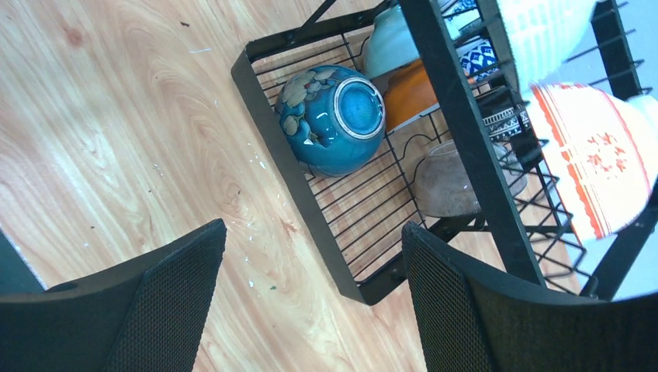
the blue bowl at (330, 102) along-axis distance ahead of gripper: 17.2 centimeters.
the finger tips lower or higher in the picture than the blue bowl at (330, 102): Lower.
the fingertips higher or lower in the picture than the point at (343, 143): Lower.
